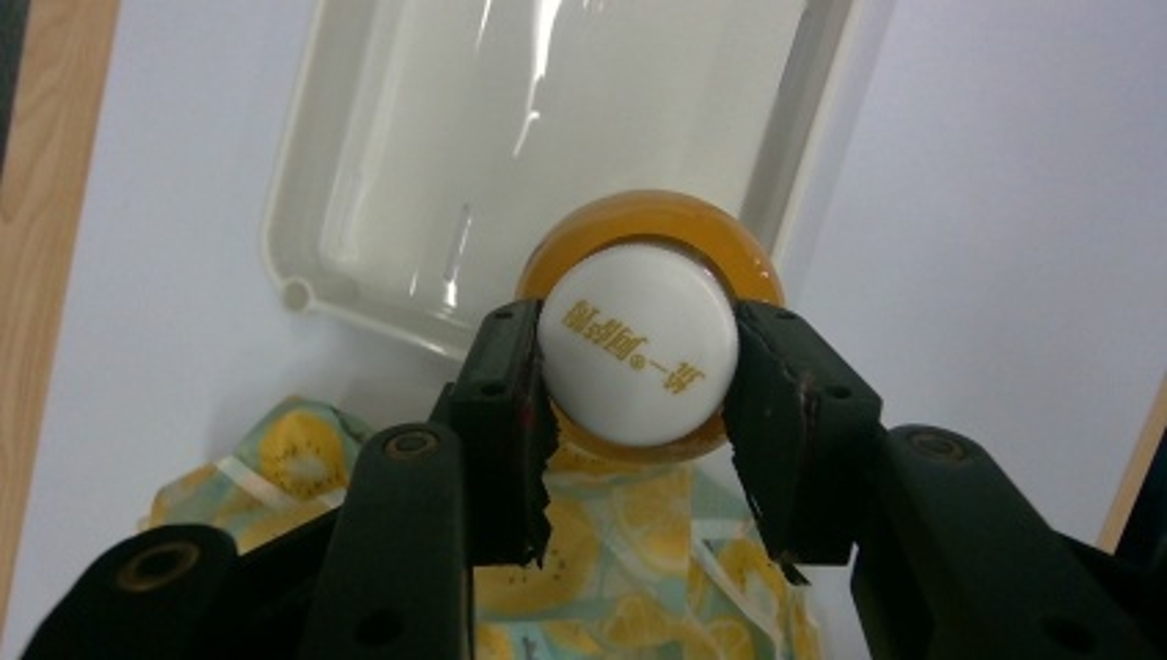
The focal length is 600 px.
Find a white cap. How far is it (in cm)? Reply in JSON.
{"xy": [637, 328], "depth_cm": 9.4}
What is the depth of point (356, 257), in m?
0.281
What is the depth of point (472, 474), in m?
0.078
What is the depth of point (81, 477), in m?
0.318
